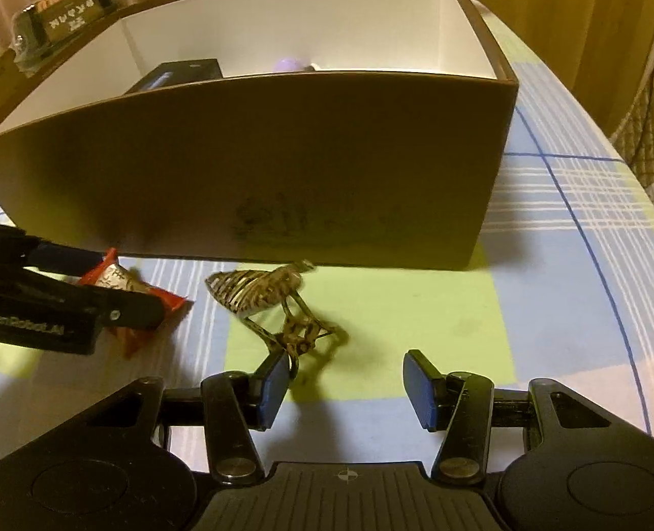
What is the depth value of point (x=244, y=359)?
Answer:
189 mm
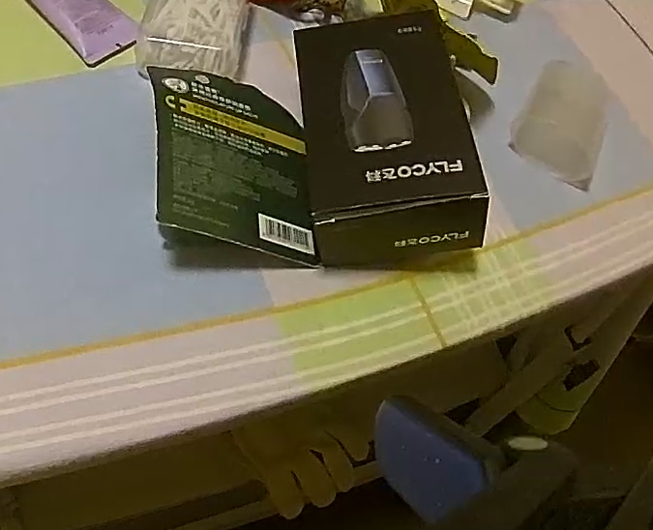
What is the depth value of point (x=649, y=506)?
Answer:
84 mm
